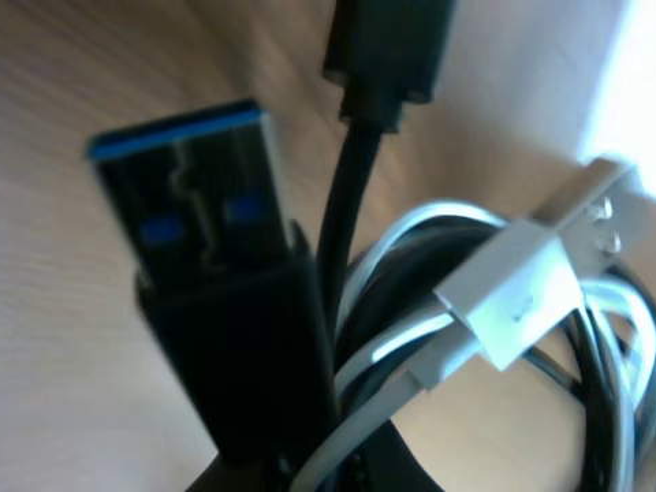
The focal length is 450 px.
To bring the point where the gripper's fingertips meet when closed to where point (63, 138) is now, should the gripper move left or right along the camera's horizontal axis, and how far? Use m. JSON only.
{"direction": "left", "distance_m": 0.057}

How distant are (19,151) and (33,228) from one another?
2.1 centimetres

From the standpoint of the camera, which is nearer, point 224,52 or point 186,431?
point 224,52

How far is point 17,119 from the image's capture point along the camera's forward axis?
89mm

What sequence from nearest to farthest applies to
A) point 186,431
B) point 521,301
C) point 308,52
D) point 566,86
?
point 521,301 < point 308,52 < point 186,431 < point 566,86

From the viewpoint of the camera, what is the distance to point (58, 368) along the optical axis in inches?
5.30

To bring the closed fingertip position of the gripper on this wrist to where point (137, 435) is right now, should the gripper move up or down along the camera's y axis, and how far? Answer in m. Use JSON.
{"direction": "down", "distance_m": 0.049}

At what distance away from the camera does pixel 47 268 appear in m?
0.113

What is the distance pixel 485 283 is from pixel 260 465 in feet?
0.181

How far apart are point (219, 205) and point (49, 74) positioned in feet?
0.212

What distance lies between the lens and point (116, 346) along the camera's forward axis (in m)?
0.150

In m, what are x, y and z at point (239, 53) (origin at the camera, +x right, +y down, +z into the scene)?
(-0.025, -0.054, 0.124)

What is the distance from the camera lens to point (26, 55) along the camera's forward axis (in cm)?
8.4

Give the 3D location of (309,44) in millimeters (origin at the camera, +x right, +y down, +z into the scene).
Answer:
(-6, -65, 143)

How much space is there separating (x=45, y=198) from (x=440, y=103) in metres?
0.206

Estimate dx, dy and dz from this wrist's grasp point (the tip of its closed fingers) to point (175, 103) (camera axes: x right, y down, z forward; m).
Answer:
(-0.037, -0.072, 0.021)

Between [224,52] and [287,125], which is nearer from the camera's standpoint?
[224,52]

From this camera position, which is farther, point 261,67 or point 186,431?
point 186,431

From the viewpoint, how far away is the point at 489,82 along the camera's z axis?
0.291 meters

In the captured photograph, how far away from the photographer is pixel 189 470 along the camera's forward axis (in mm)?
258

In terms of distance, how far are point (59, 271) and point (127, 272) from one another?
0.071 ft

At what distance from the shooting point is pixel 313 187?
0.632ft

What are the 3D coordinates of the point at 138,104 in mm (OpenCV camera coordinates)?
(-47, -35, 108)

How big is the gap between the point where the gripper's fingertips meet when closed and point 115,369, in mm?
95

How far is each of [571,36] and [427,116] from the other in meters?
0.239

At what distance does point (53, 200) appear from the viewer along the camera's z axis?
0.104m

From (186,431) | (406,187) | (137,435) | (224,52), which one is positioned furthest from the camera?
(406,187)
